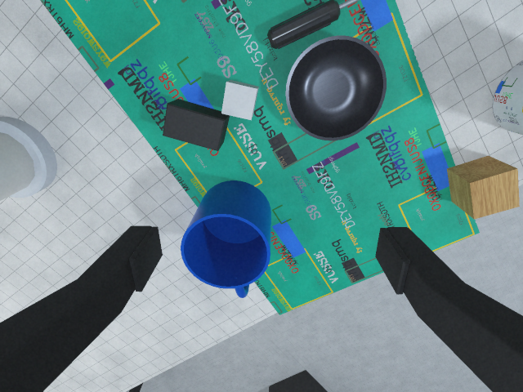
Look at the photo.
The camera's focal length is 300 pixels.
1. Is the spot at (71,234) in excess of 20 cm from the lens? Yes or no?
Yes
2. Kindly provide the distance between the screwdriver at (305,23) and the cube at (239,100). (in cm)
They're about 8.8 cm apart.
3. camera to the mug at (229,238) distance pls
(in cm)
37.4 cm or so.
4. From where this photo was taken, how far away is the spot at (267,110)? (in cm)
The depth is 31.1 cm.
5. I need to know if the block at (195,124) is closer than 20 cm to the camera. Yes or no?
No
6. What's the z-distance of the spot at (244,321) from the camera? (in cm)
I'd estimate 43.8 cm.
